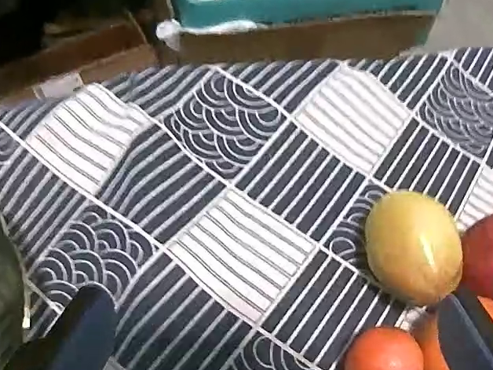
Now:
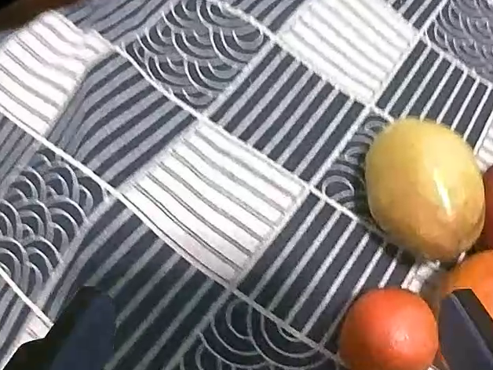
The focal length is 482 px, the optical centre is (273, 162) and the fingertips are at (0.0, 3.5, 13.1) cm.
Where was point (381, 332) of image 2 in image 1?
[378, 362]
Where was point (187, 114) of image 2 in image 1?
[217, 182]
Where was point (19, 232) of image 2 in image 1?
[73, 276]
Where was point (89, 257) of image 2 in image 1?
[139, 300]
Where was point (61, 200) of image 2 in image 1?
[114, 251]
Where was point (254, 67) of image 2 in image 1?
[273, 142]
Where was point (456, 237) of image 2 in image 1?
[438, 287]
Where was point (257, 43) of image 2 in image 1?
[275, 121]
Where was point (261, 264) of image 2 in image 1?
[280, 307]
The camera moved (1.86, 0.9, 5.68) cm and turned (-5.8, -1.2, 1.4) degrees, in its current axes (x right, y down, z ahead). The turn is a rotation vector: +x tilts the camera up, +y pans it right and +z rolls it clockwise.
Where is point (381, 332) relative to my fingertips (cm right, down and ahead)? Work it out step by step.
Same point in image 1: (378, 362)
Lens distortion: too large to triangulate
Depth ≈ 19.1 cm
Right of the camera ≈ 4.6 cm
Down from the camera ≈ 7.2 cm
From the fingertips = (right, down, depth) - fingertips = (4.6, 7.2, 19.1) - (0.0, 3.5, 13.1) = (4.6, 3.7, 6.0) cm
Would closing now pinch that exact spot? no
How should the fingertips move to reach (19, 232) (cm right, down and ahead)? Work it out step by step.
Same point in image 1: (73, 276)
Lens distortion: too large to triangulate
Depth ≈ 23.3 cm
Right of the camera ≈ -13.8 cm
Down from the camera ≈ 3.8 cm
From the fingertips = (right, down, depth) - fingertips = (-13.8, 3.8, 23.3) - (0.0, 3.5, 13.1) = (-13.8, 0.3, 10.2) cm
Would closing now pinch that exact spot? no
